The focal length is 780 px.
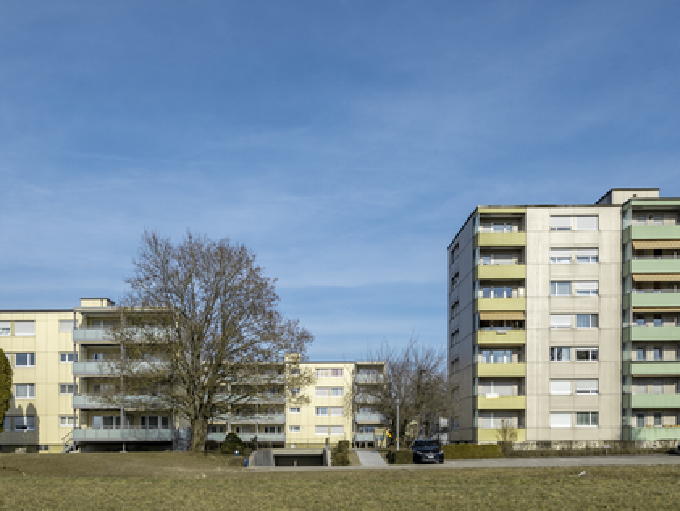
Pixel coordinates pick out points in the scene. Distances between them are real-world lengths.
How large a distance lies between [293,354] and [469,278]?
2451 centimetres

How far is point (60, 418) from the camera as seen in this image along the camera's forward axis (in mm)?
60194

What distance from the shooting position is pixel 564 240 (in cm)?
6379

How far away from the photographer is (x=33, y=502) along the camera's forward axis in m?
20.6

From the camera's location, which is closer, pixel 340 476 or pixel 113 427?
pixel 340 476

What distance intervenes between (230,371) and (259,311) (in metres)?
4.04

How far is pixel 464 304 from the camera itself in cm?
7069

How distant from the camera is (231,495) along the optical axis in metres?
23.2

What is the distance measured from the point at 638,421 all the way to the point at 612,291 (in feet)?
33.3

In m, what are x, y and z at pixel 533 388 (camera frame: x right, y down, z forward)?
(15.23, 10.54, 62.36)

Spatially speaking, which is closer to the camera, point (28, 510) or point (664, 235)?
point (28, 510)

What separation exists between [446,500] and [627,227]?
4687 centimetres

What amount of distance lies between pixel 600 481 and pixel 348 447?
3417 centimetres

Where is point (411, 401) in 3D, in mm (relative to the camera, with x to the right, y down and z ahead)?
(7173, 14873, 79416)

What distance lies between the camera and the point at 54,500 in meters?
21.1

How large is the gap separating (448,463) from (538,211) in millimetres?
25270

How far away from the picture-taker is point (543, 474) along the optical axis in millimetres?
32585

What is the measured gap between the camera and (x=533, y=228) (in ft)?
209

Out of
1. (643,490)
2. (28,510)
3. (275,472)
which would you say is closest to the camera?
(28,510)

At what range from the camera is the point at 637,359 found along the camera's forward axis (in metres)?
61.9

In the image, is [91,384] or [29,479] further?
[91,384]

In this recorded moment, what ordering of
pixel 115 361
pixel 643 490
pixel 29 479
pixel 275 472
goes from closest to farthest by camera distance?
pixel 643 490 → pixel 29 479 → pixel 275 472 → pixel 115 361

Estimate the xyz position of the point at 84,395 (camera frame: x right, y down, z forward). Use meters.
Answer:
(-19.06, 10.44, 56.73)
